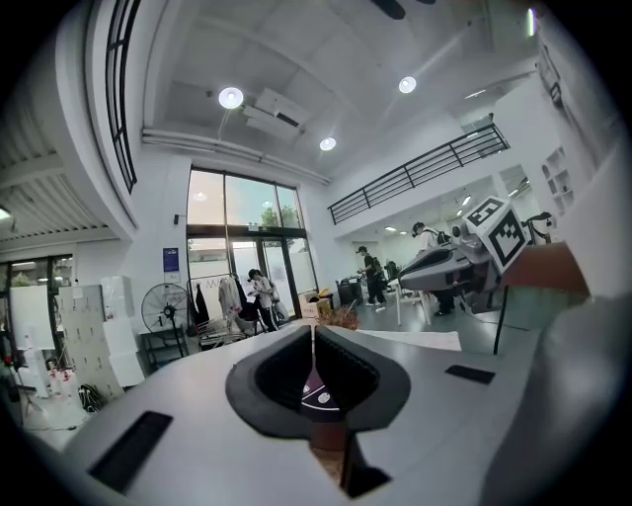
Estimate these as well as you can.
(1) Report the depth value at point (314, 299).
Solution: Its depth is about 401 cm.
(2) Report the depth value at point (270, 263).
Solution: Its depth is about 397 cm.
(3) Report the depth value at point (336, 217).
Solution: Its depth is about 578 cm.
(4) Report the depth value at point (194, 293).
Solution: Its depth is about 245 cm.
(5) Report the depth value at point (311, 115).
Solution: Its depth is about 332 cm.
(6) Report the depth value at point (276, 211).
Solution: Its depth is about 458 cm.
